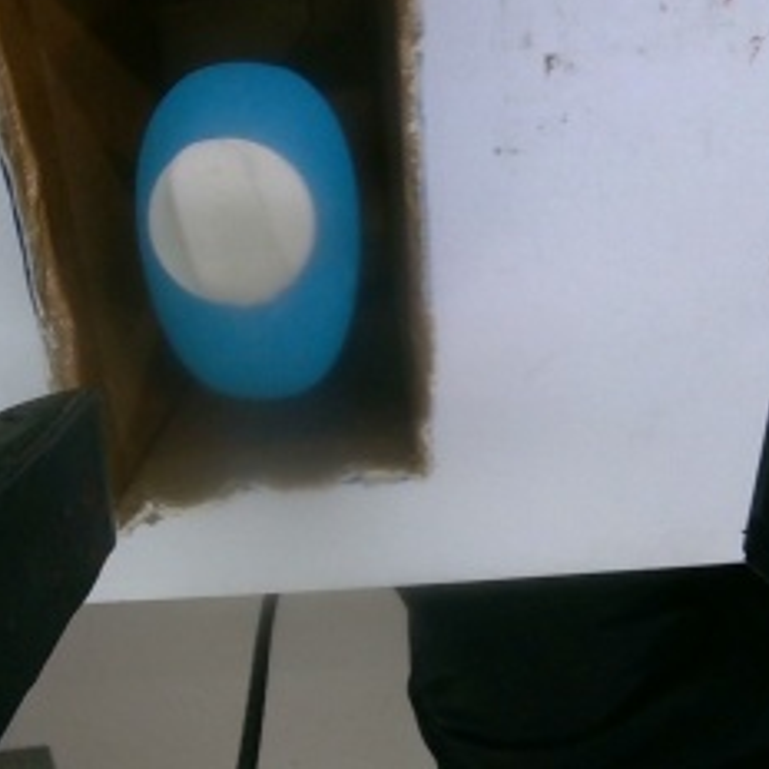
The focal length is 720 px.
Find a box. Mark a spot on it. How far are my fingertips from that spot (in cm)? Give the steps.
Where the fingertips would meet: at (416, 419), depth ≈ 11.4 cm
Box: at (87, 41), depth ≈ 22.2 cm
Forward = object depth - fingertip depth = 22.2 - 11.4 = 10.8 cm
Right of the fingertips ≈ -9.3 cm
Down from the fingertips ≈ -11.0 cm
Straight-line distance = √(forward² + right² + down²) = √(10.8² + (-9.3)² + (-11.0)²) = 18.0 cm
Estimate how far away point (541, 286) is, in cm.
34.4
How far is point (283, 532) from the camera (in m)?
0.383
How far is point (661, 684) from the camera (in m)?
0.496
